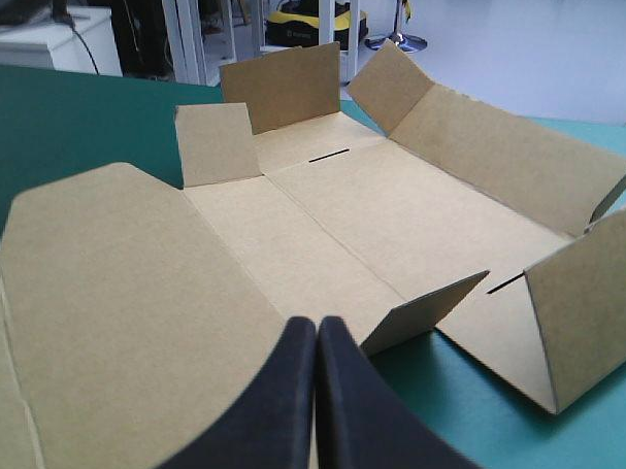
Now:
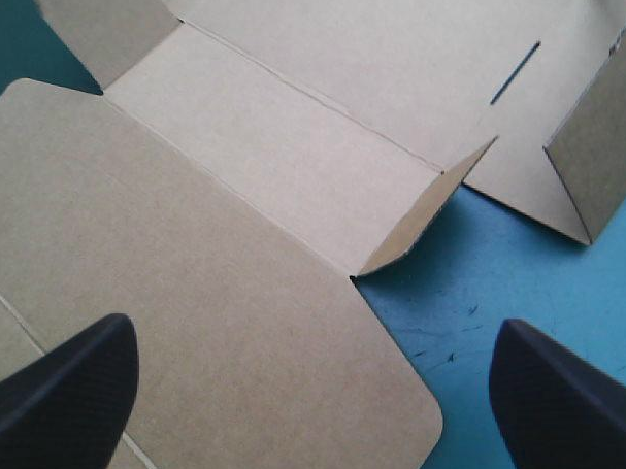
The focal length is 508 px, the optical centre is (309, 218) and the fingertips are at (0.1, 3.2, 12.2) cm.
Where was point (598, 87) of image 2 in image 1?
[573, 252]
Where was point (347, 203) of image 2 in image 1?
[344, 318]
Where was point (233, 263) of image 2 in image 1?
[226, 330]
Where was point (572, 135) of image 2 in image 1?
[548, 276]
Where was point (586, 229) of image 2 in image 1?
[553, 389]
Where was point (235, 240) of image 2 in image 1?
[237, 313]
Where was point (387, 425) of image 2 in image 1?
out of view
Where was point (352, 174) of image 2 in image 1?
[356, 301]
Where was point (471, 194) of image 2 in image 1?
[451, 348]
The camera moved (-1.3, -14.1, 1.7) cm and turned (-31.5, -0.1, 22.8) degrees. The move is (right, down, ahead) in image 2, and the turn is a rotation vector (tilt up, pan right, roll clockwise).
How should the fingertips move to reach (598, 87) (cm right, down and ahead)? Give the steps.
Match in image 1: (573, 252)
Lens distortion: small
Without the rotation = (573, 252) rotated by (31.5, 0.1, -22.8) degrees = (554, -177)
Disparity in y = -177 - 87 = -264 px
Pixels from centre = -177 - 218 = -395 px
Depth = (focal length · move down - pixels from centre · move ahead) / disparity = (508 · (-14.1) - (-395) · 1.7) / (-264) = (-7162.8 - (-671.5)) / (-264) = -6491.3 / (-264) = 24.6 cm
Right of the camera ≈ 13.8 cm
Down from the camera ≈ -6.3 cm
From the fingertips = (right, down, depth) - fingertips = (13.8, -6.3, 24.6) - (0.1, 3.2, 12.2) = (13.7, -9.5, 12.4) cm
If I closed now, would that point be between the fingertips? no
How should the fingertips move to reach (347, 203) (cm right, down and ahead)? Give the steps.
Match in image 1: (344, 318)
Lens distortion: small
Without the rotation = (344, 318) rotated by (31.5, 0.1, -22.8) degrees = (326, 14)
Disparity in y = 14 - 203 = -189 px
Pixels from centre = 14 - 218 = -204 px
Depth = (focal length · move down - pixels from centre · move ahead) / disparity = (508 · (-14.1) - (-204) · 1.7) / (-189) = (-7162.8 - (-346.8)) / (-189) = -6816 / (-189) = 36.1 cm
Right of the camera = (x - centre x) · depth / focal length = (347 - 309) · 36.1 / 508 = 2.7 cm
Down from the camera = (y - centre y) · depth / focal length = (203 - 218) · 36.1 / 508 = -1.1 cm
From the fingertips = (right, down, depth) - fingertips = (2.7, -1.1, 36.1) - (0.1, 3.2, 12.2) = (2.6, -4.3, 23.9) cm
If I closed now, would that point be between the fingertips? no
